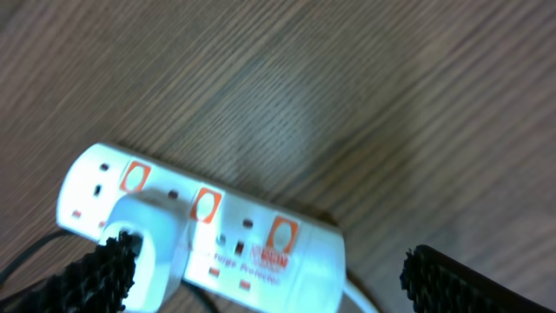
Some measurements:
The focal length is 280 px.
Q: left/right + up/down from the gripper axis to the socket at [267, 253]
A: Left by 0.006 m, then down by 0.059 m.
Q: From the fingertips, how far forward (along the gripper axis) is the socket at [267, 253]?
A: About 0.065 m.
